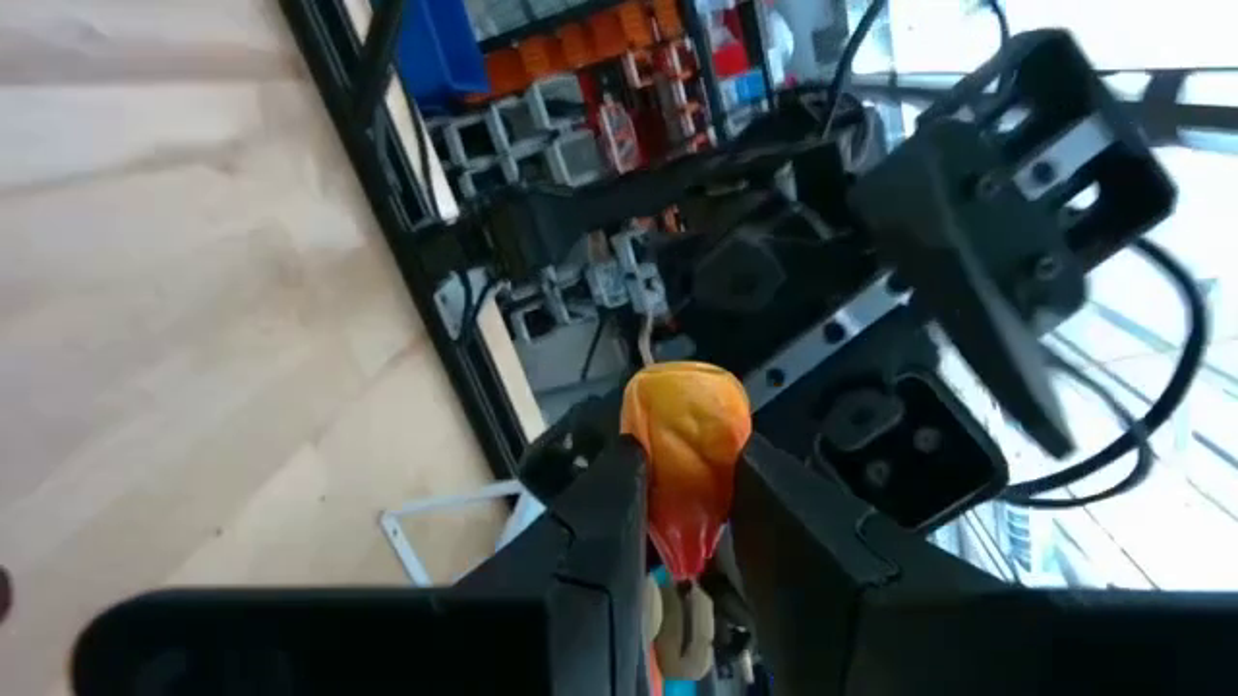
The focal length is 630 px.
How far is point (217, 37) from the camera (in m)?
0.43
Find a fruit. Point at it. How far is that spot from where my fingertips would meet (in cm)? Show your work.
Where the fingertips would meet: pixel (683, 458), depth ~ 10.9 cm
Fruit: pixel (681, 445), depth ~ 10.0 cm
Ahead = object depth - fingertip depth = 10.0 - 10.9 = -0.9 cm
Right of the fingertips ~ -0.1 cm
Down from the fingertips ~ -0.4 cm
Distance = sqrt(ahead**2 + right**2 + down**2) = sqrt((-0.9)**2 + (-0.1)**2 + (-0.4)**2) = 1.0 cm
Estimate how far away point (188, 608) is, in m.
0.04
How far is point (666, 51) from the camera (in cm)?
239.2
